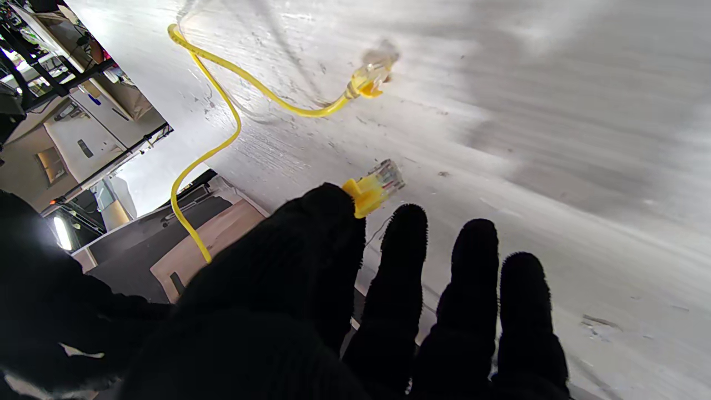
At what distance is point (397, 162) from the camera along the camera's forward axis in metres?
0.202

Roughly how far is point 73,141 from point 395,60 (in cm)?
258.6

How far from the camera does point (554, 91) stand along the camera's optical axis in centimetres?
10.5

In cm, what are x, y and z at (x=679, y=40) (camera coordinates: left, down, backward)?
(-8.3, -4.1, -7.5)

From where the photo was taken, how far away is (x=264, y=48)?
0.214m

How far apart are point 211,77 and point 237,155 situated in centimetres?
19.5

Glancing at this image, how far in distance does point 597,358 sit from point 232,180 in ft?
2.419

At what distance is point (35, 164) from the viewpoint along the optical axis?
195.4cm

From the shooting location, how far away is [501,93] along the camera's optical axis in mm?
118

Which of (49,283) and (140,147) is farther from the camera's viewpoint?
(140,147)

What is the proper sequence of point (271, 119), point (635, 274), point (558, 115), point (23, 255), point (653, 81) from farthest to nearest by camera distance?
point (271, 119)
point (23, 255)
point (635, 274)
point (558, 115)
point (653, 81)

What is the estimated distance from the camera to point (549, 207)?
14.2cm

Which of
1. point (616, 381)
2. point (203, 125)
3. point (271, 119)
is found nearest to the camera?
point (616, 381)

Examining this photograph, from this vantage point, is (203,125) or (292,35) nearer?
(292,35)

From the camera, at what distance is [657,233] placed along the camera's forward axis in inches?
4.52

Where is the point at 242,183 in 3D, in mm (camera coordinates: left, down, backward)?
(245, -43, -665)

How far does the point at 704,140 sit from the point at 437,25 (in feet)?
0.298

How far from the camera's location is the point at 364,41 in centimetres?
14.7

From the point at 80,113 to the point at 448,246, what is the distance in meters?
2.733

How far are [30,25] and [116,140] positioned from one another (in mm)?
660

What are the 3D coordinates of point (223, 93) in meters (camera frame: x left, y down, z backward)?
(0.144, -0.119, -0.331)

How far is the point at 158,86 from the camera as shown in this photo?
0.555 meters
